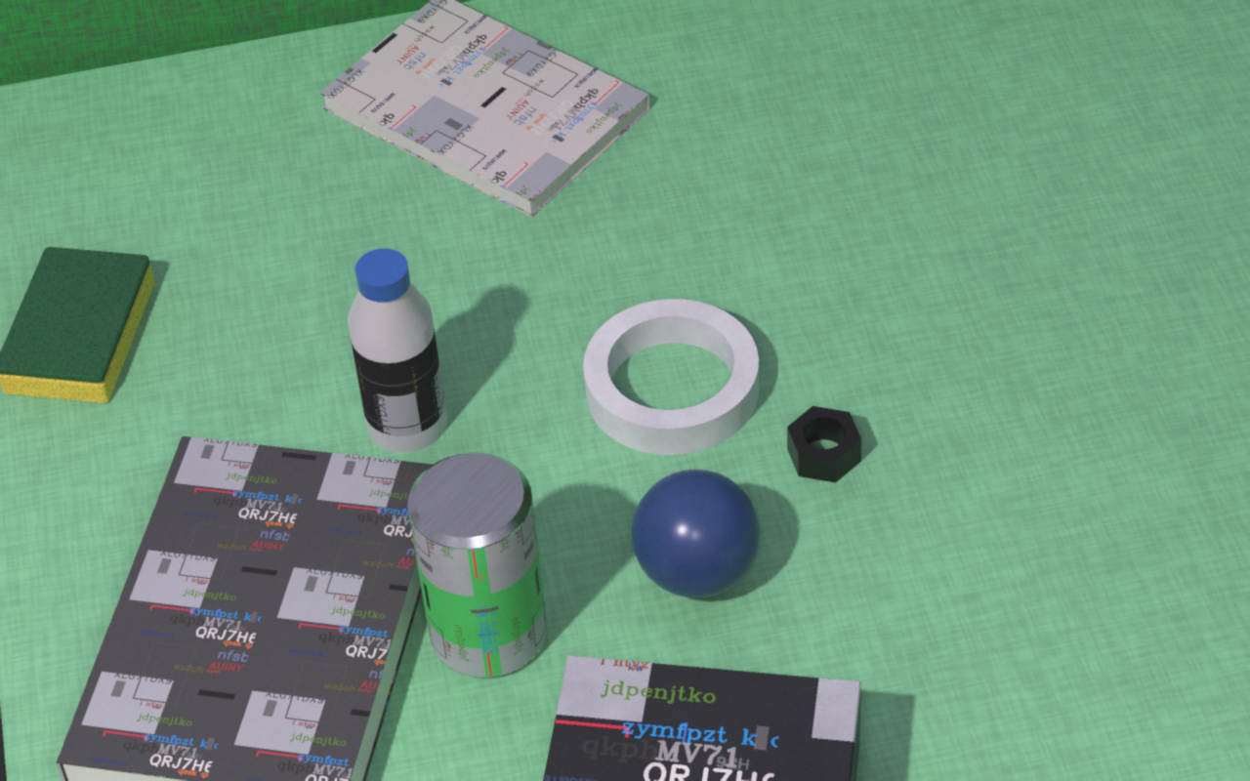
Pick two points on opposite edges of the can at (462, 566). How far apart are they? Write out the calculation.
Actual size ≈ 6.4 cm
Endpoints: (419, 573), (538, 556)
Size in pixels = sqrt((538 - 419)^2 + (573 - 556)^2) = 120 px
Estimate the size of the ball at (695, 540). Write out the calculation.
Actual size ≈ 7.1 cm
Endpoints: (695, 470), (695, 597)
Size in pixels = 597 - 470 = 127 px
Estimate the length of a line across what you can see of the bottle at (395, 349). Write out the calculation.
Actual size ≈ 4.8 cm
Endpoints: (353, 357), (435, 343)
Size in pixels = sqrt((435 - 353)^2 + (357 - 343)^2) = 83 px
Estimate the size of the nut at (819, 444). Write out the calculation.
Actual size ≈ 4.2 cm
Endpoints: (787, 444), (860, 444)
Size in pixels = 860 - 787 = 73 px
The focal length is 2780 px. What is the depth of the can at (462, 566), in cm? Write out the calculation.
Depth = focal length * actual size / size in pixels = 2780 * 6.4 / 120 = 148.3 cm
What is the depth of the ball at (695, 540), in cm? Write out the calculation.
Depth = focal length * actual size / size in pixels = 2780 * 7.1 / 127 = 155.4 cm
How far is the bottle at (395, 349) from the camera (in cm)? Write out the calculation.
Depth = focal length * actual size / size in pixels = 2780 * 4.8 / 83 = 160.8 cm
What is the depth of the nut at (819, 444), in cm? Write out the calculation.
Depth = focal length * actual size / size in pixels = 2780 * 4.2 / 73 = 159.9 cm
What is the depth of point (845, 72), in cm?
186.1
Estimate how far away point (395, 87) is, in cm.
185.3
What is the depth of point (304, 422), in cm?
167.6
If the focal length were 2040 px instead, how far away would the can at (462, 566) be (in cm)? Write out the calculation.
Depth = focal length * actual size / size in pixels = 2040 * 6.4 / 120 = 108.8 cm
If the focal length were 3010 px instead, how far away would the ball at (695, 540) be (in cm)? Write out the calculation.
Depth = focal length * actual size / size in pixels = 3010 * 7.1 / 127 = 168.3 cm
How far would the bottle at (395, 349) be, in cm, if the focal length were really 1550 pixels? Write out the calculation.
Depth = focal length * actual size / size in pixels = 1550 * 4.8 / 83 = 89.6 cm
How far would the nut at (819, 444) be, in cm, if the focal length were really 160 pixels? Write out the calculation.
Depth = focal length * actual size / size in pixels = 160 * 4.2 / 73 = 9.2 cm
